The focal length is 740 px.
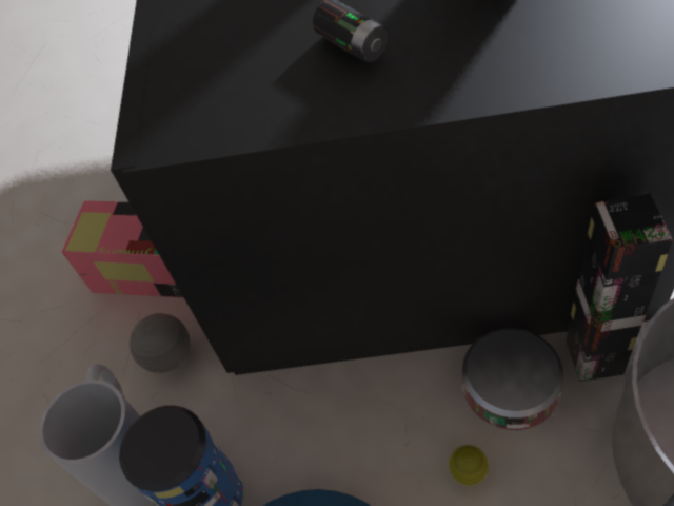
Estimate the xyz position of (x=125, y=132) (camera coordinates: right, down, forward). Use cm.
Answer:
(-14.2, -8.1, 50.1)

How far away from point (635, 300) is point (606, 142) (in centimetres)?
13.4

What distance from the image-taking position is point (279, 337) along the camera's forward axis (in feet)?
2.17

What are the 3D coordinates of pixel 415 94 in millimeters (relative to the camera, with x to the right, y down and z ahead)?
(51, -103, 483)

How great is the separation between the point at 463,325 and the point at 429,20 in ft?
0.89

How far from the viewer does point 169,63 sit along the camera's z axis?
0.54 meters

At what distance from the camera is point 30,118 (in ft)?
3.22

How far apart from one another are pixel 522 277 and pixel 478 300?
0.147ft

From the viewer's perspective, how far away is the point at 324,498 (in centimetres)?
61.1

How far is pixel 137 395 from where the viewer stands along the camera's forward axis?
2.341ft

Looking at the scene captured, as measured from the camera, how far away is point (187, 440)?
0.55 m

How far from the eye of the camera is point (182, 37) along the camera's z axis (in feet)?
1.82

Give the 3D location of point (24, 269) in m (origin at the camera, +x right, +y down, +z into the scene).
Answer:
(-0.348, 0.018, 0.828)

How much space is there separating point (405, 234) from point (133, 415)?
0.855 ft

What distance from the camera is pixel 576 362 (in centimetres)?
65.5

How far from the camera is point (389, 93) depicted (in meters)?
0.49
